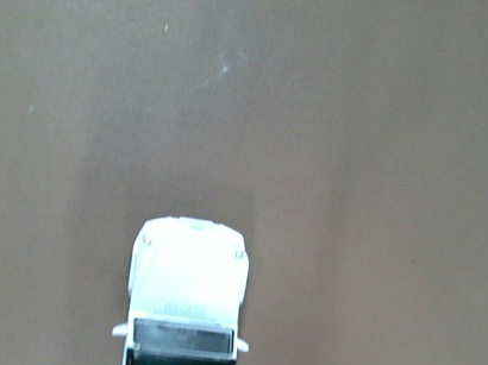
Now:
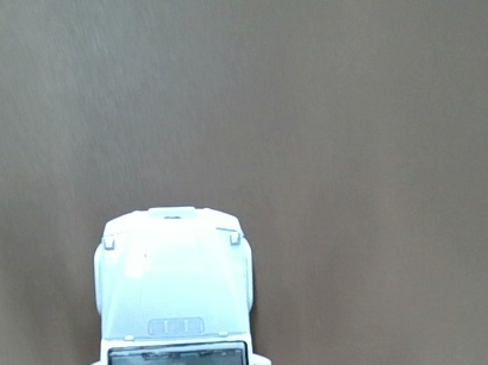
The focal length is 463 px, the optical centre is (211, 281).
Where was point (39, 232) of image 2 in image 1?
out of view
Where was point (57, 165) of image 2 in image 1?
out of view
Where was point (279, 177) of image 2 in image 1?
out of view
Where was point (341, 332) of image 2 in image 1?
out of view
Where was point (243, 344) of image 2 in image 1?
moved
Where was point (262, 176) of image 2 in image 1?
out of view
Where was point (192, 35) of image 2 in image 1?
out of view
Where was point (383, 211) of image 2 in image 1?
out of view
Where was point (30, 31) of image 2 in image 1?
out of view
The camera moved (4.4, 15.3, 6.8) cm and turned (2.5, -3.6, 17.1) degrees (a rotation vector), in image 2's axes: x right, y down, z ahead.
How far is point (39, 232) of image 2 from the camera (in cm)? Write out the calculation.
Match in image 1: out of view, so can't triangulate
Depth by eye ~ 16.6 cm
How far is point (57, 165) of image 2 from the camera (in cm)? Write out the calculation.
Match in image 1: out of view, so can't triangulate
Depth by eye ~ 16.5 cm
